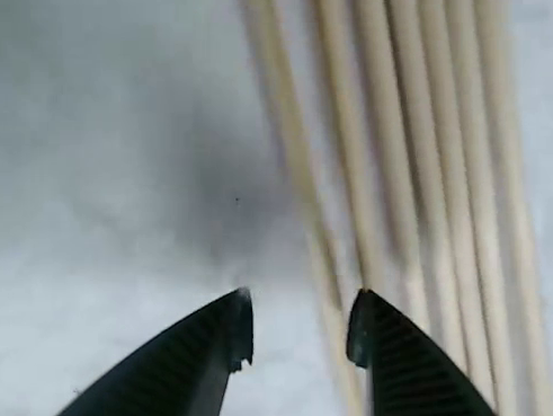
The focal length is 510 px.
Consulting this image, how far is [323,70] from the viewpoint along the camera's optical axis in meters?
0.149

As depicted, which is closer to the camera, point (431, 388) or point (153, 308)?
point (431, 388)

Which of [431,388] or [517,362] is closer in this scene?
[431,388]

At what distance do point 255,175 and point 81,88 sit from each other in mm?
55

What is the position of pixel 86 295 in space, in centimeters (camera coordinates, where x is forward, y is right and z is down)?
(15.9, -6.0, 2.8)

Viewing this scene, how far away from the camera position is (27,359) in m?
0.163

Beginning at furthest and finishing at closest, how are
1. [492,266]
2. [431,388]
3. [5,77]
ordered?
1. [492,266]
2. [5,77]
3. [431,388]

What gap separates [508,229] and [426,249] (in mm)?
30

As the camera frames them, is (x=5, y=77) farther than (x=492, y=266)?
No

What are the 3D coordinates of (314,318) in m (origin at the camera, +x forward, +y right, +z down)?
(0.179, 0.013, 0.039)

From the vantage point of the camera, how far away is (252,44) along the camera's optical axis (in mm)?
143

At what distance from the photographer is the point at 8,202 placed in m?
0.145

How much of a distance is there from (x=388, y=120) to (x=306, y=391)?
103mm

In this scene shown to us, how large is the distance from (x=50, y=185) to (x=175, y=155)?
0.037 meters

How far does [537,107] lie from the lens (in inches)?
6.57

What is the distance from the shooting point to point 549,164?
0.574 ft

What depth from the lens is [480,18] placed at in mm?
153

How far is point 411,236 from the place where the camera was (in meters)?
0.171

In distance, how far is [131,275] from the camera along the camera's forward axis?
0.524ft

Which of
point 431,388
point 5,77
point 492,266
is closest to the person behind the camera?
point 431,388

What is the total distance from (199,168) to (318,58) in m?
0.047

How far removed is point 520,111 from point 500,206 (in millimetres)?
32

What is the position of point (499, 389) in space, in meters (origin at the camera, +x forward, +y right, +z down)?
(0.200, 0.085, 0.070)
